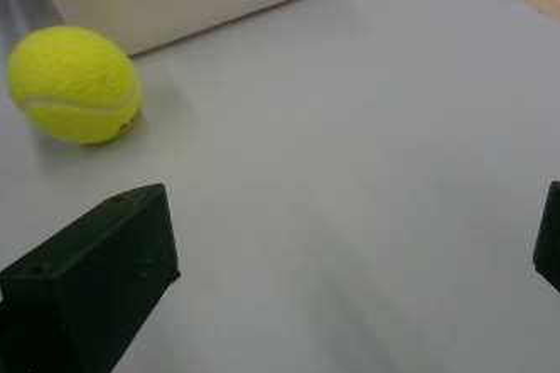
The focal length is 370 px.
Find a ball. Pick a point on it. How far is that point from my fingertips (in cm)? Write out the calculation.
Where the fingertips would meet: pixel (357, 223), depth ~ 11.2 cm
Ball: pixel (75, 86), depth ~ 19.7 cm
Forward = object depth - fingertip depth = 19.7 - 11.2 = 8.5 cm
Right of the fingertips ~ -14.6 cm
Down from the fingertips ~ -6.9 cm
Distance = sqrt(forward**2 + right**2 + down**2) = sqrt(8.5**2 + (-14.6)**2 + (-6.9)**2) = 18.2 cm
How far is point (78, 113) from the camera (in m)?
0.20
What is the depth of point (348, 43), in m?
0.31
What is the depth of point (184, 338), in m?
0.17
